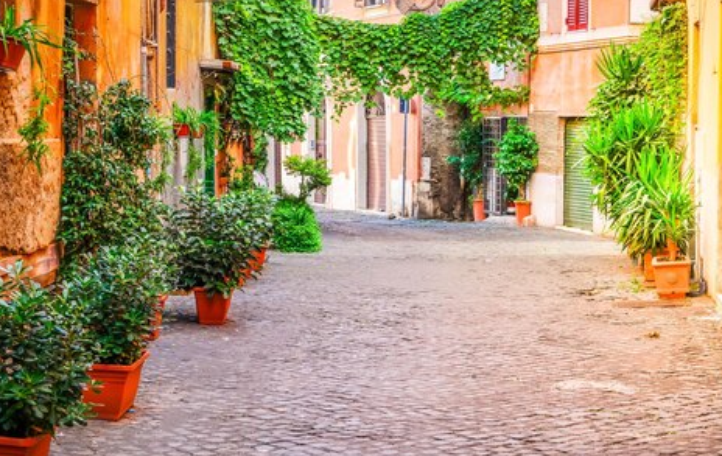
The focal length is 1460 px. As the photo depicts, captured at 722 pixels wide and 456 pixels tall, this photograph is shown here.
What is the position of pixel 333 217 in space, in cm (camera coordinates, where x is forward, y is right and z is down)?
(3565, -67, -27)

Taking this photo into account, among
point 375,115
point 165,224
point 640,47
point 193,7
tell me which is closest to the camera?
point 165,224

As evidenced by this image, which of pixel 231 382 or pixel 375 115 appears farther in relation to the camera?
pixel 375 115

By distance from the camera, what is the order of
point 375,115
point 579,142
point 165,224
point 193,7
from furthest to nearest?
point 375,115 → point 579,142 → point 193,7 → point 165,224

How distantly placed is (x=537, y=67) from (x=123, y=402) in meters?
23.2

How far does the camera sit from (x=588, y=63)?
29.0 metres

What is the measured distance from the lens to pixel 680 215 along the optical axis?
663 inches

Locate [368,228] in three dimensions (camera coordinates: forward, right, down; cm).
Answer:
(3055, 15, 0)

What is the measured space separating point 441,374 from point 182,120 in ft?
22.8

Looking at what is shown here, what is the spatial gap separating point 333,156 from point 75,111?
95.8ft

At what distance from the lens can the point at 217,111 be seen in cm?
2270

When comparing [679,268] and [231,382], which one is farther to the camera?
[679,268]

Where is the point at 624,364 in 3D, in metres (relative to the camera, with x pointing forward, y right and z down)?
(11.59, 2.10, 1.09)

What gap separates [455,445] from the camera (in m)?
8.48

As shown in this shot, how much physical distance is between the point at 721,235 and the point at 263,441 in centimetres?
786

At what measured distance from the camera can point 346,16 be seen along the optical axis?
3909 centimetres

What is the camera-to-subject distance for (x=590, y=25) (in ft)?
94.6

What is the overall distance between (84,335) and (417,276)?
12.1 meters

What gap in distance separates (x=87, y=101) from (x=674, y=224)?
25.5 ft

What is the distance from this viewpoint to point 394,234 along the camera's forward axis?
28.4 metres

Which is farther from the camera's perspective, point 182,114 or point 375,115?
point 375,115

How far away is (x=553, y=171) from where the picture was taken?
1193 inches

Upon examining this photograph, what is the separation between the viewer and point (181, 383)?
10.5 metres
